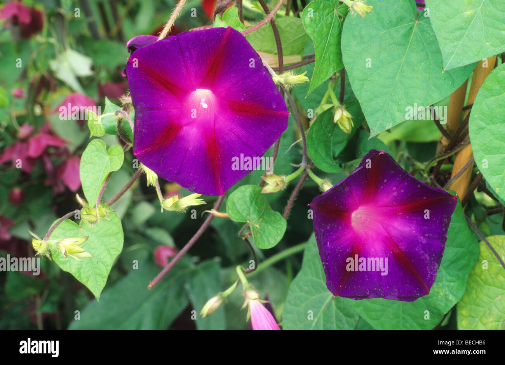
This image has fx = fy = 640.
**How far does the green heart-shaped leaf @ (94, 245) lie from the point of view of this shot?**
The camera is 28.5 centimetres from the green heart-shaped leaf @ (94, 245).

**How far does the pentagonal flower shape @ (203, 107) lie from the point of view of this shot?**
The camera is 26.6 centimetres from the pentagonal flower shape @ (203, 107).

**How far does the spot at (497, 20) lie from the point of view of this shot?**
The camera is 25.4 centimetres from the spot at (497, 20).

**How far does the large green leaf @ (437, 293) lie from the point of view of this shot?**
The camera is 29.9 centimetres from the large green leaf @ (437, 293).

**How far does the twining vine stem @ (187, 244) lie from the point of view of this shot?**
The camera is 30.1 centimetres from the twining vine stem @ (187, 244).

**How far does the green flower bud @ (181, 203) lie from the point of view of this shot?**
The camera is 27.2 centimetres from the green flower bud @ (181, 203).

